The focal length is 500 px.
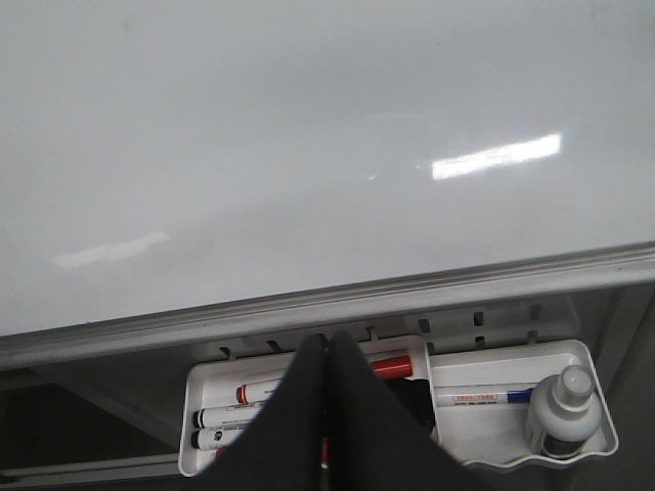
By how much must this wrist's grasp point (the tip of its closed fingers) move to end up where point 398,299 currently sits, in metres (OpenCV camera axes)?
(0.033, 0.001, 0.138)

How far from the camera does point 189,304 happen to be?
0.278 metres

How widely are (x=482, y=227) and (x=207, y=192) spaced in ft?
0.461

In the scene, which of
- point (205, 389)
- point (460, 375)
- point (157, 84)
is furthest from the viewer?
point (205, 389)

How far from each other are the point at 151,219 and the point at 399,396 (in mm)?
222

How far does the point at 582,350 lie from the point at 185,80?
34.0 centimetres

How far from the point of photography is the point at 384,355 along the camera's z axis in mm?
394

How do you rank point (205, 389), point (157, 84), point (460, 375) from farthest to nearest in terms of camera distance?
point (205, 389) > point (460, 375) > point (157, 84)

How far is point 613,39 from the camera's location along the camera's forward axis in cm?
21.8

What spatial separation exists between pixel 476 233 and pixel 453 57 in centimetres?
8.3

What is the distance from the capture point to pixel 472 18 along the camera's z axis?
22.5 cm

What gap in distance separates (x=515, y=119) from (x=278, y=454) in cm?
20.4

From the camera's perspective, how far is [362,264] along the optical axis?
0.257 meters

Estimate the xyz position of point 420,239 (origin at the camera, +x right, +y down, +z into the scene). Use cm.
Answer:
(4.4, 0.2, 24.9)

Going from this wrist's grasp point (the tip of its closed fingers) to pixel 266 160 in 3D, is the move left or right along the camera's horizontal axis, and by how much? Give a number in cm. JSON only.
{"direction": "left", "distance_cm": 3.4}

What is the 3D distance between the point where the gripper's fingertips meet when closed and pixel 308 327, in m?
0.152

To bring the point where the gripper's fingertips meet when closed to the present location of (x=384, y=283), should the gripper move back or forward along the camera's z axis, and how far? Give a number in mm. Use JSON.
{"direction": "forward", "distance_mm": 140}

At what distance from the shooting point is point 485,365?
0.392 meters

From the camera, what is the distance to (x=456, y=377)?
38.8 cm

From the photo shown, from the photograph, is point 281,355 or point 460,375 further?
point 281,355

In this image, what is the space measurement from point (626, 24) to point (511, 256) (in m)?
0.111

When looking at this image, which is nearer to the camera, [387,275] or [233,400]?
[387,275]

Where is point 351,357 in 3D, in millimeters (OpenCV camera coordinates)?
(4, 24, 97)

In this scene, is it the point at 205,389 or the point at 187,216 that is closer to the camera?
the point at 187,216

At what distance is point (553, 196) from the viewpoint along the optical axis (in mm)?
235

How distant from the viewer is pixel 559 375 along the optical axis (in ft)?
0.968

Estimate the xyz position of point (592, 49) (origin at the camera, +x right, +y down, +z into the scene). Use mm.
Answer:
(113, -81, 220)
